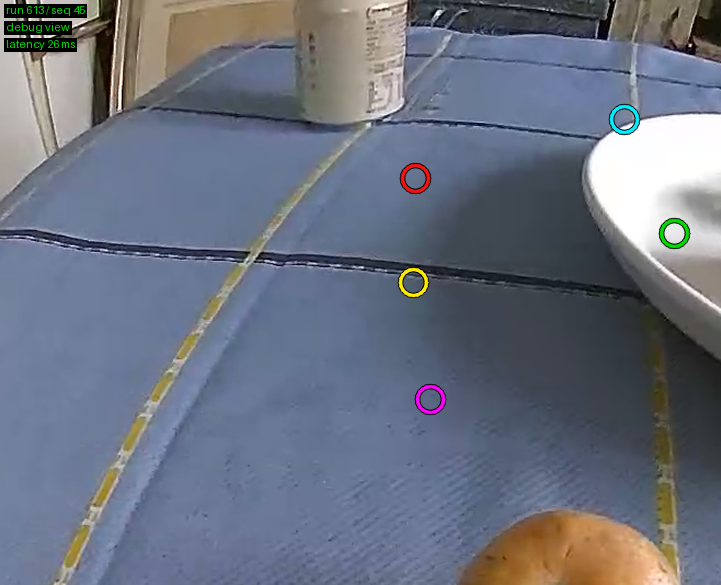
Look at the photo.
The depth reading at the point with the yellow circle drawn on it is 25 cm.
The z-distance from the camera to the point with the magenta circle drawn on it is 20 cm.
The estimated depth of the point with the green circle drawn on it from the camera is 25 cm.
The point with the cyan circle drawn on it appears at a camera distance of 40 cm.
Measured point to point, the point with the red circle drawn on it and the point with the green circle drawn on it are 13 cm apart.
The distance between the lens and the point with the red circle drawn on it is 32 cm.
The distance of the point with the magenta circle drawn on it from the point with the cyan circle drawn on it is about 28 cm.
